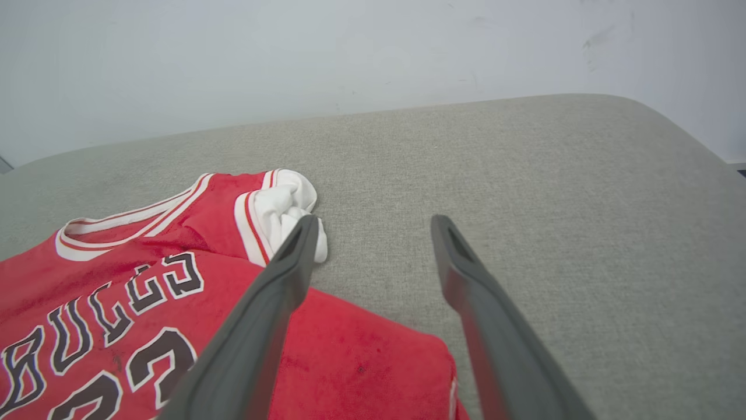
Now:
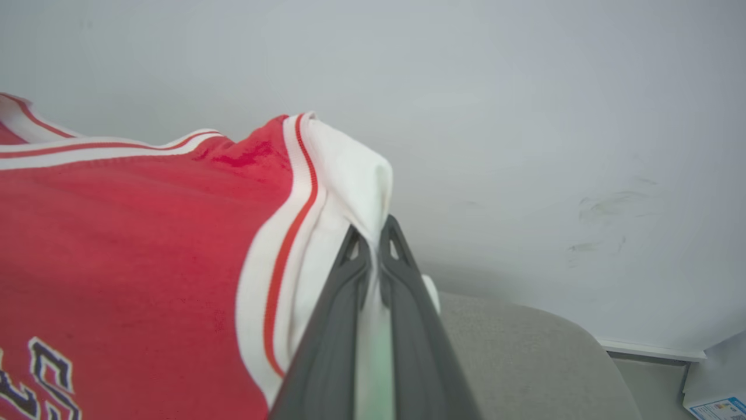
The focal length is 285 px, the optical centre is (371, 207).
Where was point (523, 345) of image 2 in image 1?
[558, 103]
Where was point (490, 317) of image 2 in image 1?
[522, 97]
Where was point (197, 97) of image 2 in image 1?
out of view
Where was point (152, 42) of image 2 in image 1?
out of view
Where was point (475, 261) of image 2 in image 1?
[504, 94]
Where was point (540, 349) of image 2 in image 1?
[575, 103]
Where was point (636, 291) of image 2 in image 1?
[677, 89]
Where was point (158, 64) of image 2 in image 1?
out of view
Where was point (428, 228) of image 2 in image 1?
[449, 66]
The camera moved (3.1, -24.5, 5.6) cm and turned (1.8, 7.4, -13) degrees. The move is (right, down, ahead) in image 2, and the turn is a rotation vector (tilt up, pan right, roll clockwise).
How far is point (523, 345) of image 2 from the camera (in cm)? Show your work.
Match in image 1: (558, 103)
Lens distortion: small
Corrected for the turn = (558, 103) rotated by (-1.8, -7.4, 13) degrees = (524, 157)
Disparity in y = 157 - 345 = -188 px
Pixels from centre = 157 - 207 = -50 px
Depth = (focal length · move down - pixels from centre · move ahead) / disparity = (285 · (-24.5) - (-50) · 5.6) / (-188) = (-6982.5 - (-280)) / (-188) = -6702.5 / (-188) = 35.7 cm
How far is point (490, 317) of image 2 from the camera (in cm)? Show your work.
Match in image 1: (522, 97)
Lens distortion: small
Corrected for the turn = (522, 97) rotated by (-1.8, -7.4, 13) degrees = (495, 143)
Disparity in y = 143 - 317 = -174 px
Pixels from centre = 143 - 207 = -64 px
Depth = (focal length · move down - pixels from centre · move ahead) / disparity = (285 · (-24.5) - (-64) · 5.6) / (-174) = (-6982.5 - (-358.4)) / (-174) = -6624.1 / (-174) = 38.1 cm
